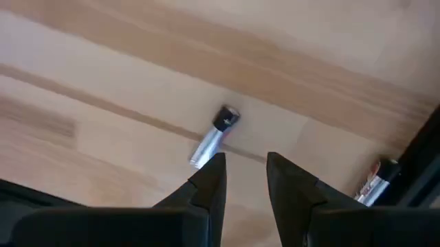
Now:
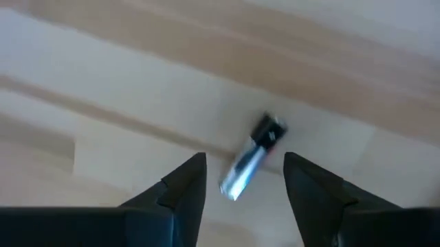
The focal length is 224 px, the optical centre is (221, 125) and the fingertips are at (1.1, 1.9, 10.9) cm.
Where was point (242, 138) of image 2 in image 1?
[207, 124]
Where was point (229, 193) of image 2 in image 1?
[197, 165]
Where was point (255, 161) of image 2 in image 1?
[215, 141]
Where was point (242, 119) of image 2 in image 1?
[207, 109]
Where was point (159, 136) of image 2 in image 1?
[147, 122]
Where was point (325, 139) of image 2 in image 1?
[269, 125]
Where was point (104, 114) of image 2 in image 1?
[103, 104]
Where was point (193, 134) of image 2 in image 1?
[171, 119]
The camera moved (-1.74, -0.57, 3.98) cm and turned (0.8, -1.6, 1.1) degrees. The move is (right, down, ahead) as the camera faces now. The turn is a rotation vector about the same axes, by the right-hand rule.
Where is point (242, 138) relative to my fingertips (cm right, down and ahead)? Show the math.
In image 1: (207, 124)
Lens distortion: small
Corrected for the turn = (207, 124) rotated by (-0.8, 1.6, -1.1) degrees = (213, 127)
Shift in x = 213 - 242 = -29 px
Pixels from centre = 213 - 221 = -8 px
Depth = (focal length * move right - pixels from centre * move ahead) / shift = (224 * (-1.74) - (-8) * 3.98) / (-29) = (-389.76 - (-31.84)) / (-29) = -357.92 / (-29) = 12.3 cm
Right of the camera = (x - centre x) * depth / focal length = (242 - 221) * 12.3 / 224 = 1.2 cm
Down from the camera = (y - centre y) * depth / focal length = (138 - 125) * 12.3 / 224 = 0.7 cm
From the fingertips = (right, down, depth) - fingertips = (1.2, 0.7, 12.3) - (1.1, 1.9, 10.9) = (0.1, -1.2, 1.4) cm
Would the fingertips close on that exact spot? no
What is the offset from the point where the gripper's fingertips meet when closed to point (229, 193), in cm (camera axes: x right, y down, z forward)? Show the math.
In image 1: (197, 165)
Lens distortion: small
Corrected for the turn = (197, 165) rotated by (-0.8, 1.6, -1.1) degrees = (204, 169)
Shift in x = 204 - 229 = -25 px
Pixels from centre = 204 - 221 = -17 px
Depth = (focal length * move right - pixels from centre * move ahead) / shift = (224 * (-1.74) - (-17) * 3.98) / (-25) = (-389.76 - (-67.66)) / (-25) = -322.1 / (-25) = 12.9 cm
Right of the camera = (x - centre x) * depth / focal length = (229 - 221) * 12.9 / 224 = 0.5 cm
Down from the camera = (y - centre y) * depth / focal length = (193 - 125) * 12.9 / 224 = 3.9 cm
From the fingertips = (right, down, depth) - fingertips = (0.5, 3.9, 12.9) - (1.1, 1.9, 10.9) = (-0.6, 2.0, 2.0) cm
Would the fingertips close on that exact spot? no
